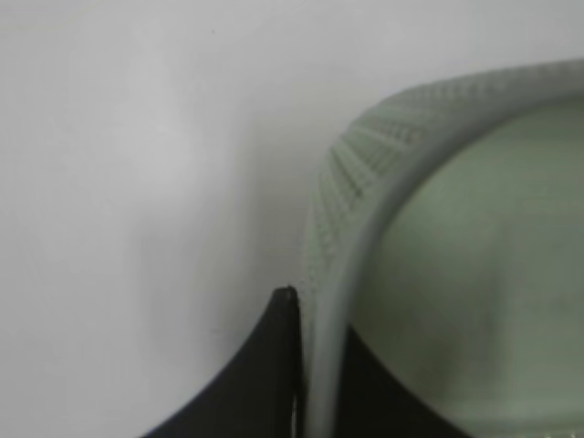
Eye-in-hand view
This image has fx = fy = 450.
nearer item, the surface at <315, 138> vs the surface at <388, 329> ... the surface at <388, 329>
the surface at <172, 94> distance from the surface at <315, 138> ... 0.068 m
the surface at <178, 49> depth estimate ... 0.200 m
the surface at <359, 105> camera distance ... 0.210 m
